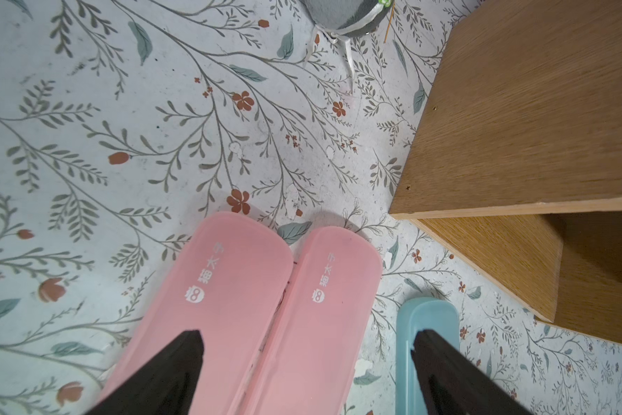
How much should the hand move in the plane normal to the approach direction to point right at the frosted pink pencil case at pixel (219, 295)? 2.5 in to the left, 1.1 in down
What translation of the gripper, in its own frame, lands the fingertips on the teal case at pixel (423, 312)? 4.3 in to the right, 4.1 in down, 4.1 in forward
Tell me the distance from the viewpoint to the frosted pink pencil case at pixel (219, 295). about 6.1 in
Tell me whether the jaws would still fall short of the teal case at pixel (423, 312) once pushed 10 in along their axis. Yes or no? no
